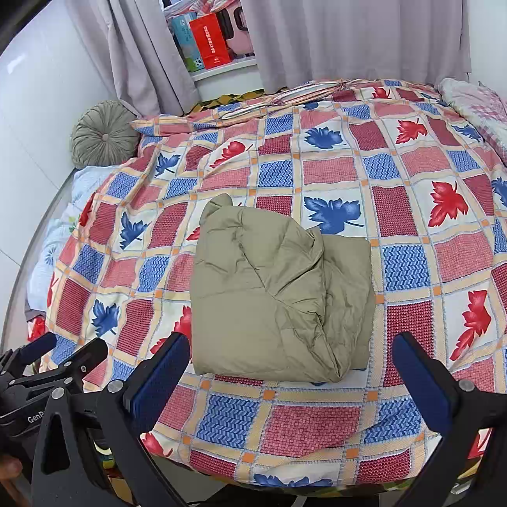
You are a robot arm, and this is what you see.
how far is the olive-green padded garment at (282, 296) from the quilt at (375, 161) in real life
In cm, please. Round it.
They're about 49 centimetres apart.
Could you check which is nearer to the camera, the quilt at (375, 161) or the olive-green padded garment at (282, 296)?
I'd say the olive-green padded garment.
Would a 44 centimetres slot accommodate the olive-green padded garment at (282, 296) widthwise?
yes
